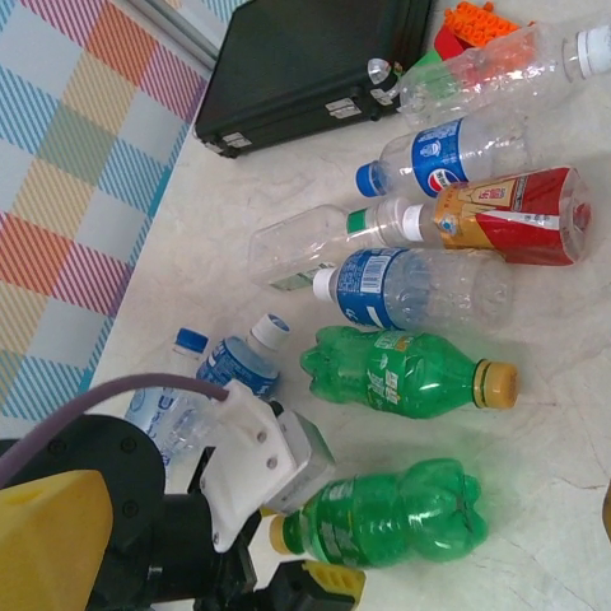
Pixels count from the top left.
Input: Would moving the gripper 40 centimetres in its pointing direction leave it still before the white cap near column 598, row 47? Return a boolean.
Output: false
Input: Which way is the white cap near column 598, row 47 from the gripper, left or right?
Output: For the white cap near column 598, row 47, it's right.
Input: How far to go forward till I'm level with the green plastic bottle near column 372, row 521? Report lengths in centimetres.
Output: Looks like 15.5 centimetres.
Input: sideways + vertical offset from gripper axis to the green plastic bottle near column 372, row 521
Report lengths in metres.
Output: Go 0.013 metres right and 0.188 metres down.
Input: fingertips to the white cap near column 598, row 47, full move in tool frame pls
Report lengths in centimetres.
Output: It's 17.0 centimetres right, 8.2 centimetres up and 31.9 centimetres forward.
